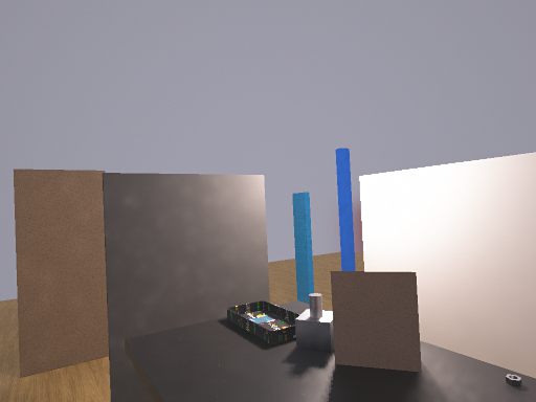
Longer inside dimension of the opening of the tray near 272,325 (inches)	9 inches
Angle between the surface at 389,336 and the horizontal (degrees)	90 degrees
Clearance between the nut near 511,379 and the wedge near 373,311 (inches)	5 inches
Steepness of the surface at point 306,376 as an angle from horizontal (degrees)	0 degrees
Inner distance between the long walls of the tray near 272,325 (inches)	5 inches
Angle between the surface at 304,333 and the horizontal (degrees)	90 degrees
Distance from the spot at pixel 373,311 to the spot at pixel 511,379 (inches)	9 inches
